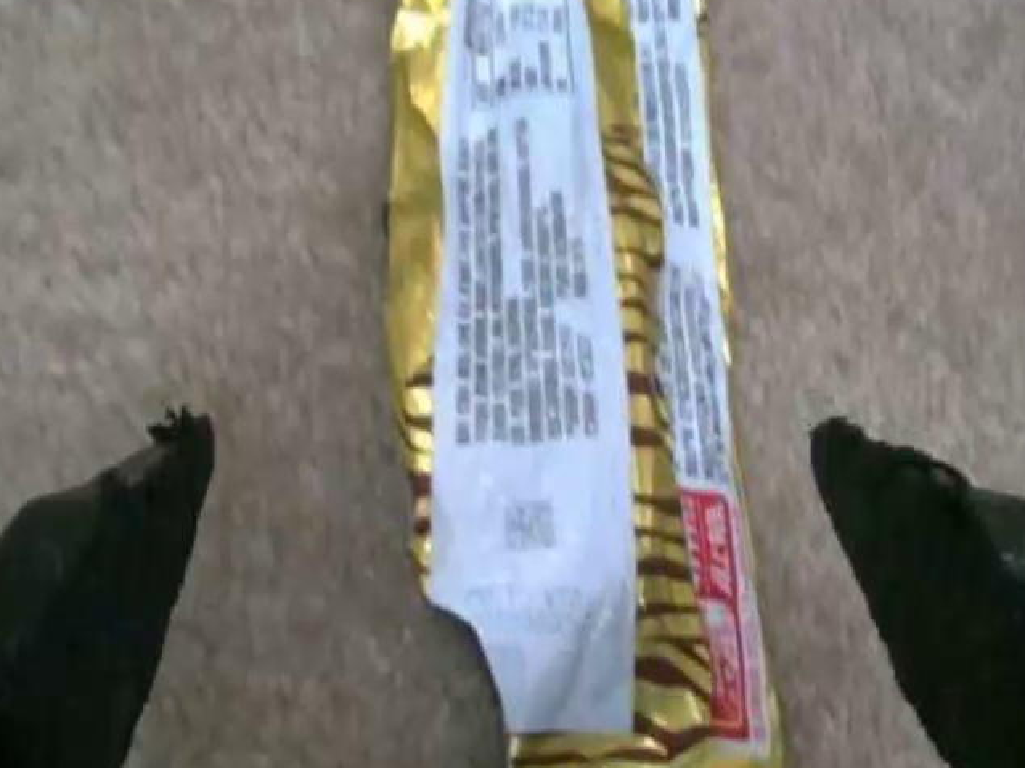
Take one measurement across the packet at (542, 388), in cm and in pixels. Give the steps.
Real size ≈ 6.8 cm
Opposite edges: (398, 404), (726, 369)
Apparent size = √((726 - 398)² + (404 - 369)²) = 330 px
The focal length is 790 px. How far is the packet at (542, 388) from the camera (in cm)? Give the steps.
Depth = focal length · real size / apparent size = 790 · 6.8 / 330 = 16.3 cm
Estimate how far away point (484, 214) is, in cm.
16.1
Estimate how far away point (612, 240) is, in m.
0.161
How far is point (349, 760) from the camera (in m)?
0.129
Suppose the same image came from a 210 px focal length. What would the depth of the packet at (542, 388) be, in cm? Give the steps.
Depth = focal length · real size / apparent size = 210 · 6.8 / 330 = 4.3 cm
